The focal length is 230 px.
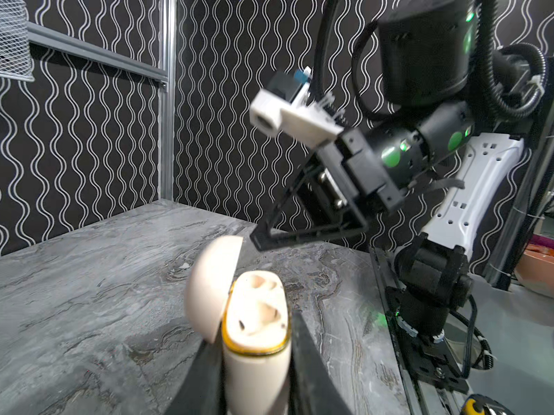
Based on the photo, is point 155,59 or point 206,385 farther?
point 155,59

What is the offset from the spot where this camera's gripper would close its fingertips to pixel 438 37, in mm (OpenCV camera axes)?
(112, -149, 57)

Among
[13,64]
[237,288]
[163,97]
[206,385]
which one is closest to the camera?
[206,385]

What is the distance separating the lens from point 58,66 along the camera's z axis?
46.3cm

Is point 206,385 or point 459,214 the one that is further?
point 459,214

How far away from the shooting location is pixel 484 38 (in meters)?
0.171

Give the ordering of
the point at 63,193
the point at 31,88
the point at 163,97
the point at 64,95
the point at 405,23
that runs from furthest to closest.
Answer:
1. the point at 163,97
2. the point at 63,193
3. the point at 64,95
4. the point at 31,88
5. the point at 405,23

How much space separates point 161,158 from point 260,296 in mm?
868

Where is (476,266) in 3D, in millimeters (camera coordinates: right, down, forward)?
(519, 141, 660)

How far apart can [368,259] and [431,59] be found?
0.546 metres

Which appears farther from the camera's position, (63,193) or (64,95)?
(63,193)

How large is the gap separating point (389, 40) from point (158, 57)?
2.613ft

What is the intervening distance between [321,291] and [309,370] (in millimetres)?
442

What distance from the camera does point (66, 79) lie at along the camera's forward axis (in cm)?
48.4

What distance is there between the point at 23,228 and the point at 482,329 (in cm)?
93.3

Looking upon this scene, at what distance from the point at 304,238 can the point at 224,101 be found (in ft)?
2.189

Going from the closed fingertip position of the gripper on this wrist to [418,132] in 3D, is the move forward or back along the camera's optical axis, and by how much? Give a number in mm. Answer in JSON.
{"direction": "forward", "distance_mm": 96}

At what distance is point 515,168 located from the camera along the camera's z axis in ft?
1.908

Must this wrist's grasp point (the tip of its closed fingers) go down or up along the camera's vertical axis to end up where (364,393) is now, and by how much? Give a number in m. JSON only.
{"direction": "down", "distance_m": 0.172}

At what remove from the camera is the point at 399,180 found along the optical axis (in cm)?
19.3

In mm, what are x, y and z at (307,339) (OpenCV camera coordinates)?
(9, 38, 76)

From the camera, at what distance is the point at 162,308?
37.3 cm

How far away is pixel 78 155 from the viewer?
1.783ft

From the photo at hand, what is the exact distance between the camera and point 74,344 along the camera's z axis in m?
0.293

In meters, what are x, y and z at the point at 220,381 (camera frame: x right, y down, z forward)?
(-0.015, 0.043, 0.064)

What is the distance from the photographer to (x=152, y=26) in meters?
0.663

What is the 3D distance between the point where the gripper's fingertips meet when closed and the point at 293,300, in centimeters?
37.1
